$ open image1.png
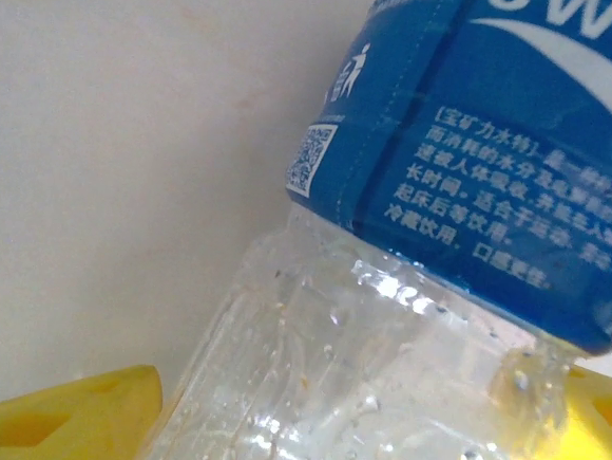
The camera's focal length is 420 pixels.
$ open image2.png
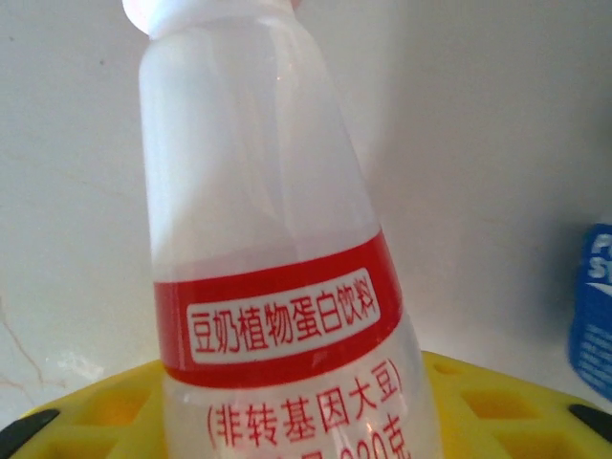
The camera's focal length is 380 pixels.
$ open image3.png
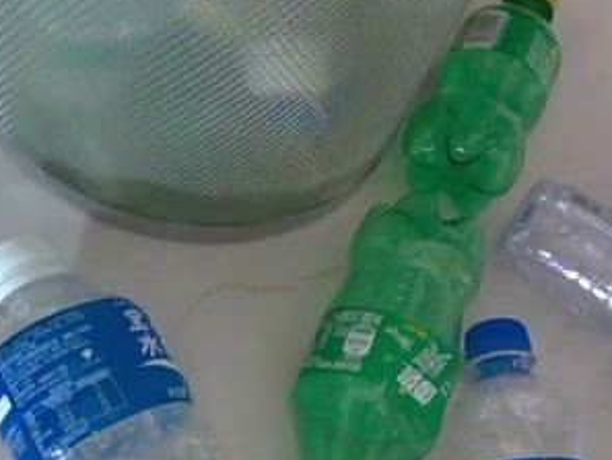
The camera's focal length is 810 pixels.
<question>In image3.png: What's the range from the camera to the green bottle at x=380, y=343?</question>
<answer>I'd say 0.313 meters.</answer>
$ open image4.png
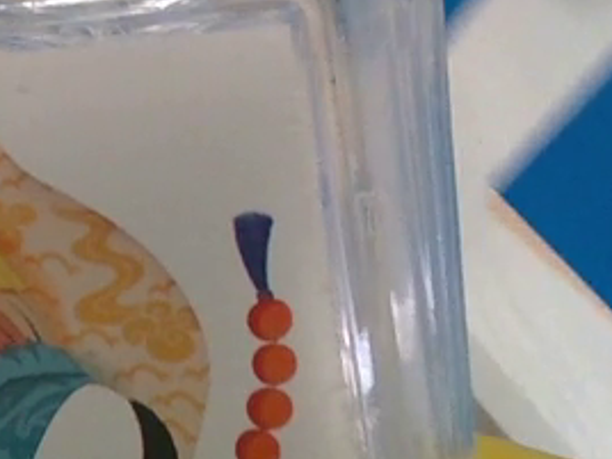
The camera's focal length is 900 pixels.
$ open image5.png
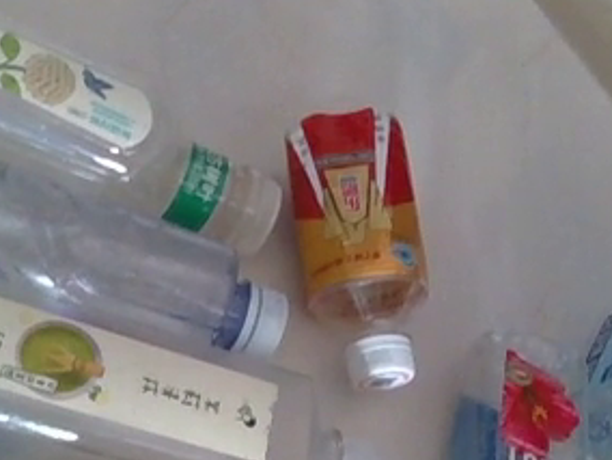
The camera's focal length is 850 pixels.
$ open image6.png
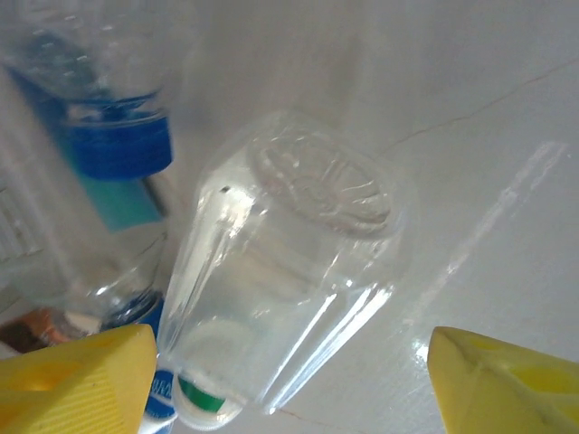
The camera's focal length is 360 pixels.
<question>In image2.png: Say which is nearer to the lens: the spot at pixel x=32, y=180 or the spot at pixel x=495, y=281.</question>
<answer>Closer: the spot at pixel x=32, y=180</answer>
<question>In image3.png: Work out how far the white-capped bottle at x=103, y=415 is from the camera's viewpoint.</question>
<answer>About 0.282 meters from the camera.</answer>
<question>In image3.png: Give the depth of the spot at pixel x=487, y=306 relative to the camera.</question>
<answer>It's 0.398 meters away.</answer>
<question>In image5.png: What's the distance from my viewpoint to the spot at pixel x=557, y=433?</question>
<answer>About 0.373 meters from the camera.</answer>
